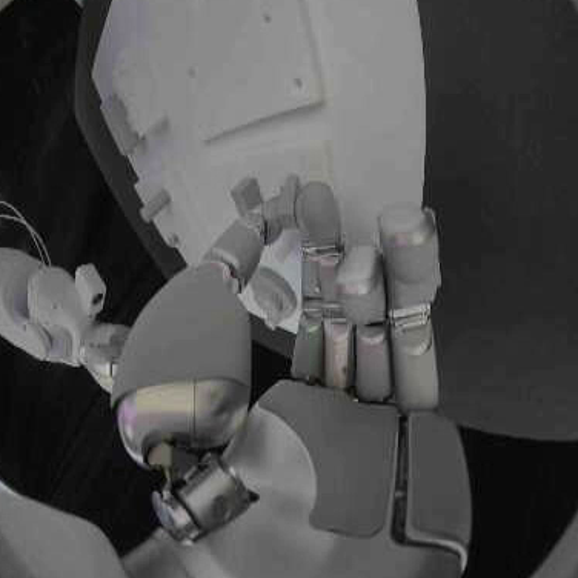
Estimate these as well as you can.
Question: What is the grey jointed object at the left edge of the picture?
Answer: It looks like part of another robotic hand.

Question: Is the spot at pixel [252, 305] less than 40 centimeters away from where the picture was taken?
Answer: yes

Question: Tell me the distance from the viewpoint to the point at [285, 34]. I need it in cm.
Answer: 7.1 centimeters

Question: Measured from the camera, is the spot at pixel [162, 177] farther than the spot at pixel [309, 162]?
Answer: yes

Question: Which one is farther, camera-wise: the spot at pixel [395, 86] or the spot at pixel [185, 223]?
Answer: the spot at pixel [185, 223]

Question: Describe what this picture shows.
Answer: A grey robotic hand with jointed fingers reaches over a pale panel with raised parts, with part of another robotic hand at the left.

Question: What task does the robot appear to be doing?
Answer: Handling a part at a pale panel

